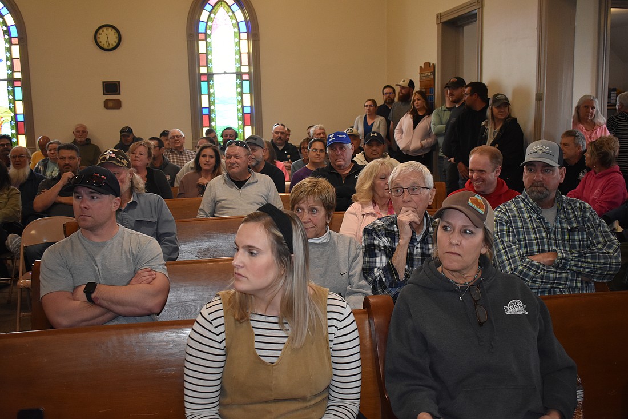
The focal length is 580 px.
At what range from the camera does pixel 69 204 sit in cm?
529

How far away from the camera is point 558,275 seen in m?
2.79

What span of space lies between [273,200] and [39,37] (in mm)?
7901

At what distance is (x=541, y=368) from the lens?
76.4 inches

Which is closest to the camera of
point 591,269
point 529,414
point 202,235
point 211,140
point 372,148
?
point 529,414

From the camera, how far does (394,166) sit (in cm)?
376

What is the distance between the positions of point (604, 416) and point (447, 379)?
0.79 metres

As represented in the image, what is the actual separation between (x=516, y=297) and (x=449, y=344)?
0.30 m

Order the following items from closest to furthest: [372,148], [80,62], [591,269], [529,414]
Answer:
[529,414], [591,269], [372,148], [80,62]

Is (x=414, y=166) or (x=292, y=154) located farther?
(x=292, y=154)

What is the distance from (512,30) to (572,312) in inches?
205

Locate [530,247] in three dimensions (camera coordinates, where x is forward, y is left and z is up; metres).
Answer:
(2.88, -1.07, -0.19)

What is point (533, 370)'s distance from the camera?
6.13 ft

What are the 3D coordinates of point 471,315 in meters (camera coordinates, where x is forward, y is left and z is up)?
(1.91, -0.52, -0.35)

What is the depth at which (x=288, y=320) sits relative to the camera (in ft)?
5.80

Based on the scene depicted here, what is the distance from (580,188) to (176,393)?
4.16m

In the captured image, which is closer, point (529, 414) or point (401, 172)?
point (529, 414)

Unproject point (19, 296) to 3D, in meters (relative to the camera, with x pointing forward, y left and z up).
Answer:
(4.27, 2.16, -0.64)

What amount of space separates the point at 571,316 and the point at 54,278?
6.80ft

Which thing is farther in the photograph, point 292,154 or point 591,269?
point 292,154

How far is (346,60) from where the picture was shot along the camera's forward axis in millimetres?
11133

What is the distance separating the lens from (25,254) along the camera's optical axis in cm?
461

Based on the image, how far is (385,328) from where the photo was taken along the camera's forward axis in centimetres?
205
